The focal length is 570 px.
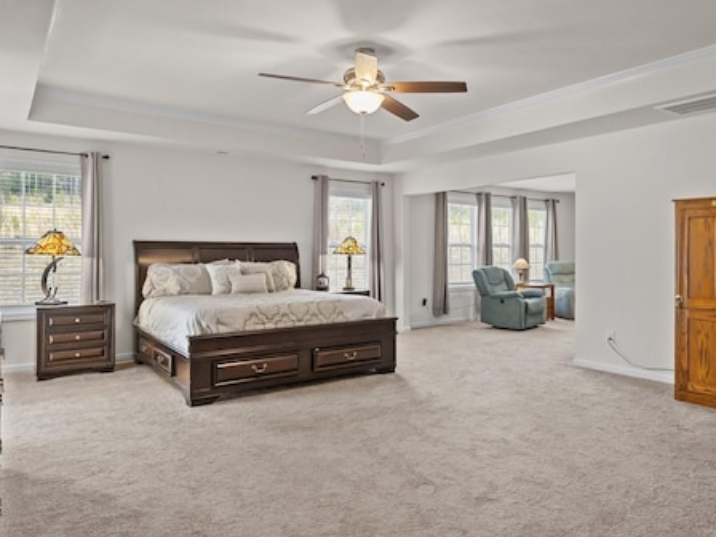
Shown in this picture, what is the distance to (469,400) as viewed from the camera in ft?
15.3

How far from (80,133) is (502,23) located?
14.6 feet

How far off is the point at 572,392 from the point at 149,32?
14.1ft

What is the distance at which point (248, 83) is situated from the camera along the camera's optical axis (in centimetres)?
503

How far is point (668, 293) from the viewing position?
505 centimetres

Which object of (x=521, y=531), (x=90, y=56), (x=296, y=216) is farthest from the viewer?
(x=296, y=216)

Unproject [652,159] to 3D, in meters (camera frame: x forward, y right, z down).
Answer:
(5.13, 2.76, -1.02)

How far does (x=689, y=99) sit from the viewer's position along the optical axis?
422cm

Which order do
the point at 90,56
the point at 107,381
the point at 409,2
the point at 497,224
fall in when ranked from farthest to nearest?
1. the point at 497,224
2. the point at 107,381
3. the point at 90,56
4. the point at 409,2

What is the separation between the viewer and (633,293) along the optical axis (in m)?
5.35

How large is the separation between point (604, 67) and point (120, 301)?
5.48m

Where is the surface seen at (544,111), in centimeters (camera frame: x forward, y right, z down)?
(526, 177, -149)

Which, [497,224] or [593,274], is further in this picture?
[497,224]

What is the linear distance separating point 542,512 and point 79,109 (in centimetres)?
533

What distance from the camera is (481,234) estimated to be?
9.79 meters

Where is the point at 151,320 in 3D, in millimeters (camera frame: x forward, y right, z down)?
(5901, -2074, 522)

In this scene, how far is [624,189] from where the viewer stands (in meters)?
5.40

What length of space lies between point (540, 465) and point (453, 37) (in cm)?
281

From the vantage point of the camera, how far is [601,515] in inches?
103

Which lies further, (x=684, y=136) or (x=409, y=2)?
(x=684, y=136)

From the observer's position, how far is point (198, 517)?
2735mm

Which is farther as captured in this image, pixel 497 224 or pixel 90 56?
pixel 497 224

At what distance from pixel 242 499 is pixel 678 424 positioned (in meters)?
3.02
